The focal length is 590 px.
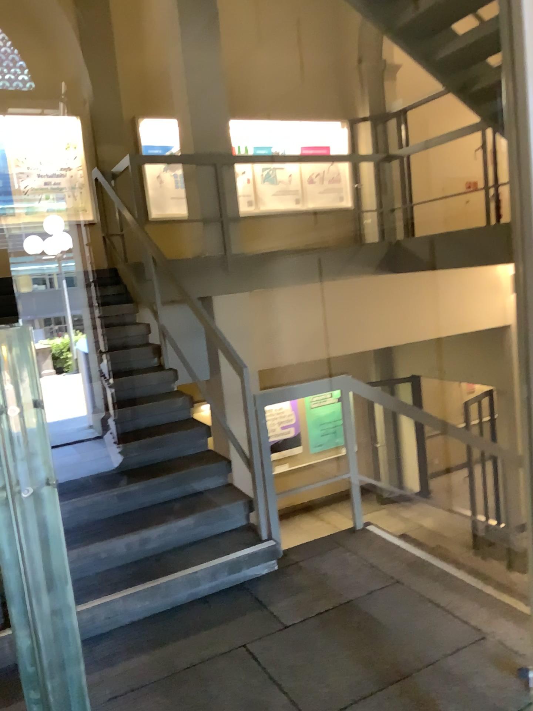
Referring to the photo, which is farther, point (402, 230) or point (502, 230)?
point (402, 230)

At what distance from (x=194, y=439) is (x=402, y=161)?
6.84ft

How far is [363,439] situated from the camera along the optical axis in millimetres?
3406

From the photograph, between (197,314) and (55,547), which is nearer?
(55,547)

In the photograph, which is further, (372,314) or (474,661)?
(372,314)

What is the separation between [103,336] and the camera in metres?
4.73

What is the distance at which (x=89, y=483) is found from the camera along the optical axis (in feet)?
11.3

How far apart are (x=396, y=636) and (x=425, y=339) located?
51.9 inches

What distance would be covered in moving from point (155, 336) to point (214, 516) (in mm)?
1618

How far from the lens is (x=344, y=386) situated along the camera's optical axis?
3.33 metres

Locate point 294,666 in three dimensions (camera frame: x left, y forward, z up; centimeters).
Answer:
(-12, 237, -128)

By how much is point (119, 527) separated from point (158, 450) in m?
0.58

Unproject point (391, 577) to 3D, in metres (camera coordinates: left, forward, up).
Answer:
(-0.64, 3.01, -1.17)

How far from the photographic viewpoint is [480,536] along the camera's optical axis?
2.69 m

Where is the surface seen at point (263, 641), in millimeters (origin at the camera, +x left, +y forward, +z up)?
(7, 2566, -1280)

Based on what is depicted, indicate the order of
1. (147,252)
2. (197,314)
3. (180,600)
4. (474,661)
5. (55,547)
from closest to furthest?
(55,547) < (474,661) < (180,600) < (197,314) < (147,252)

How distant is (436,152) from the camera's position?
2.61 metres

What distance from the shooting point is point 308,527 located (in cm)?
361

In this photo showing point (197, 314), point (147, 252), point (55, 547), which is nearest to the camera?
point (55, 547)

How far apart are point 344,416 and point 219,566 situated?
1.07m

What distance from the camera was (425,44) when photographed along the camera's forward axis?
2.61 meters

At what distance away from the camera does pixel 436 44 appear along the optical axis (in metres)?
2.53

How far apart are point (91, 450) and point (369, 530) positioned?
1758 mm
